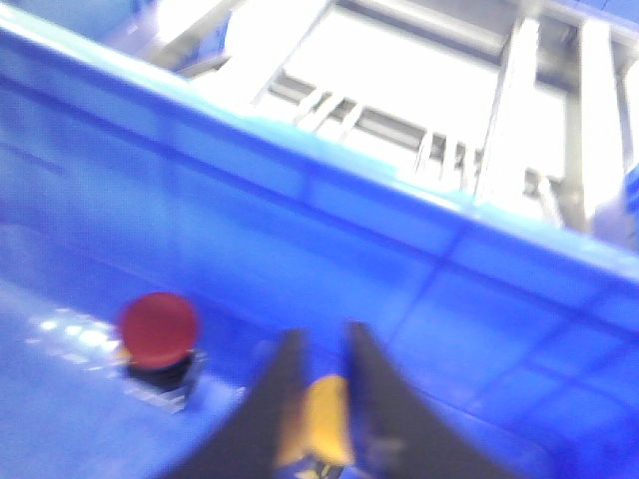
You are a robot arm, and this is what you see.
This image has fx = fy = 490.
Which of the two, the spot at pixel (155,154) or the spot at pixel (387,169), is further from the camera? Answer in JSON. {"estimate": "spot at pixel (155,154)"}
Who is nearer to the camera, the spot at pixel (258,366) or the yellow button at pixel (325,429)? Answer in JSON. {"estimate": "yellow button at pixel (325,429)"}
What distance is the red button at pixel (158,327) from the camera at? In centimetres, please. Answer in JSON. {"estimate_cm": 23.0}
how far away is the red button at pixel (158,327) from the yellow button at pixel (325,429)
In centimetres, please. Answer in JSON. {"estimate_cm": 9.0}
Give me the depth of the spot at pixel (175,396). In centimetres, please. Answer in JSON. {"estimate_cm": 27.3}
Length of the straight line joining the spot at pixel (258,366) and the spot at pixel (175,396)? In centimetres, please. Answer in JSON. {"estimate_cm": 5.3}
